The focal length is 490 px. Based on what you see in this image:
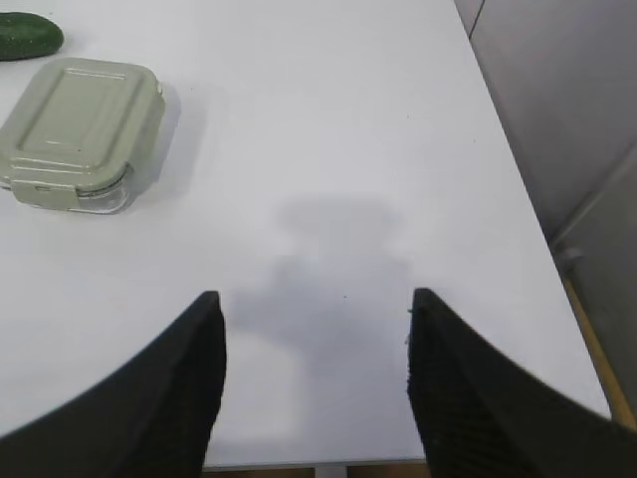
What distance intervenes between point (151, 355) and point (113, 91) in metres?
0.35

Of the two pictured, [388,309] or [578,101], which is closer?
[388,309]

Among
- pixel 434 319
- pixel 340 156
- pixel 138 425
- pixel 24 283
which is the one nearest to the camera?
pixel 138 425

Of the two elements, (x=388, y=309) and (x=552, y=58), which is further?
(x=552, y=58)

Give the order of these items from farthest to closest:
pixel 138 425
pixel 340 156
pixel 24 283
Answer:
pixel 340 156, pixel 24 283, pixel 138 425

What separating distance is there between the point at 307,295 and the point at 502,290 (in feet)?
0.51

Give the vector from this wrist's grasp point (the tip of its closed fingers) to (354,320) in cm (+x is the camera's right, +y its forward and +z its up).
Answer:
(2.6, 24.3, -4.9)

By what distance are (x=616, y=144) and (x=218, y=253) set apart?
38.3 cm

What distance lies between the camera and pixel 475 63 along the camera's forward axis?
561 millimetres

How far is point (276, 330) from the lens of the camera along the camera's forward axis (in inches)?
13.90

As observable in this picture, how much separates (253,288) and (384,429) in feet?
0.44

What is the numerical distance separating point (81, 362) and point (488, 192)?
35.7 centimetres

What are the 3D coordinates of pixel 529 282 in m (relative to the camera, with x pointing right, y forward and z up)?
(0.169, 0.399, -0.050)

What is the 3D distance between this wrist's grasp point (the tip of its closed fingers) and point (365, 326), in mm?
249

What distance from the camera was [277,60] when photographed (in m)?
0.53

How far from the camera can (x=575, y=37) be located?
50.3 cm

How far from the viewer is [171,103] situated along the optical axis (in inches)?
18.63

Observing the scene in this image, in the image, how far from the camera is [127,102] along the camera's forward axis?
1.257 feet

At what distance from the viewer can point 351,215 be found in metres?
0.42

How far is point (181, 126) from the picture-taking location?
457mm

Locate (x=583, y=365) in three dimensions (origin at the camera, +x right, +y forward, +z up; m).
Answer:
(0.193, 0.362, -0.107)

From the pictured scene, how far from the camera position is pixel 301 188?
43.0 centimetres

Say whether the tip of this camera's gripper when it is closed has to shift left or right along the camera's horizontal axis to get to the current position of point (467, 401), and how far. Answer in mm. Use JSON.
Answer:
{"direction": "right", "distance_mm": 25}

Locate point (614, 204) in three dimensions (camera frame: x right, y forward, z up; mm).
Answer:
(283, 475, 16)

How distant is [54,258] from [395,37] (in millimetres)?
427

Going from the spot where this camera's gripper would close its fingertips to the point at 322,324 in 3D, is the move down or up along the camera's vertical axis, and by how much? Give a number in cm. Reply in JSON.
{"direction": "down", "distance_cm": 5.1}

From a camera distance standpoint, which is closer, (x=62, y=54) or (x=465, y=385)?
(x=465, y=385)
